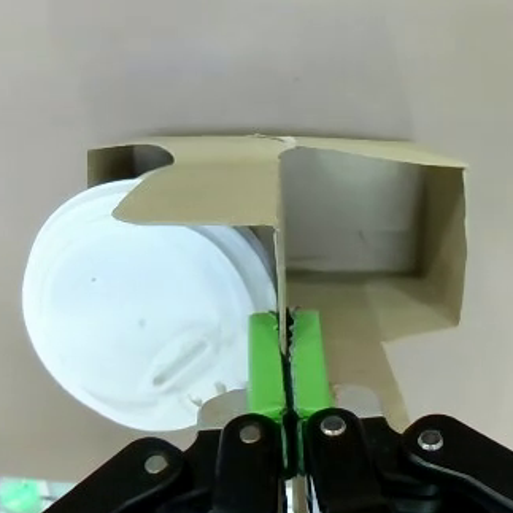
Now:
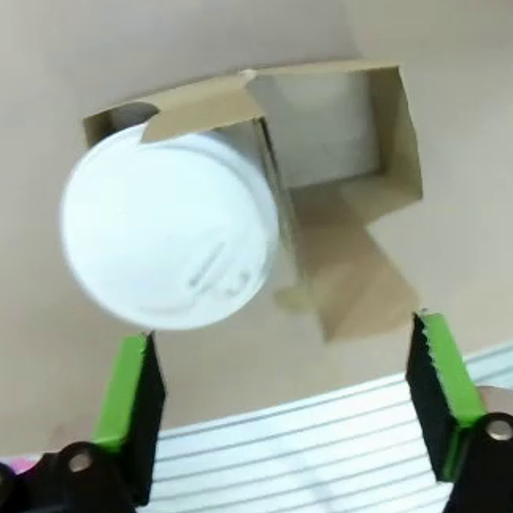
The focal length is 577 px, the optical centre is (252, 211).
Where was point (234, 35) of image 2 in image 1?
[286, 93]
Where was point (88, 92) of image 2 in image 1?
[117, 121]
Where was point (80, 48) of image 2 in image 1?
[118, 72]
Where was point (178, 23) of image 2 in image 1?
[229, 67]
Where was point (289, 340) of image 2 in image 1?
hidden
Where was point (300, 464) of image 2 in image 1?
out of view
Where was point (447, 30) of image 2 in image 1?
out of view
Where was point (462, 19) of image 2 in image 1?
out of view
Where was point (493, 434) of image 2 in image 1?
on the gripper
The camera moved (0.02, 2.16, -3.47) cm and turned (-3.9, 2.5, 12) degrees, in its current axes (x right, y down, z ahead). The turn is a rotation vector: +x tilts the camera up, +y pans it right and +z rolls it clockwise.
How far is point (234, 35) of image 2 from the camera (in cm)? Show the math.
In image 1: (286, 93)
Lens distortion: too large to triangulate
Depth ~ 37.5 cm
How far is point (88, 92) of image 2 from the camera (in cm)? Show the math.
In image 1: (117, 121)
Lens distortion: too large to triangulate
Depth ~ 37.7 cm
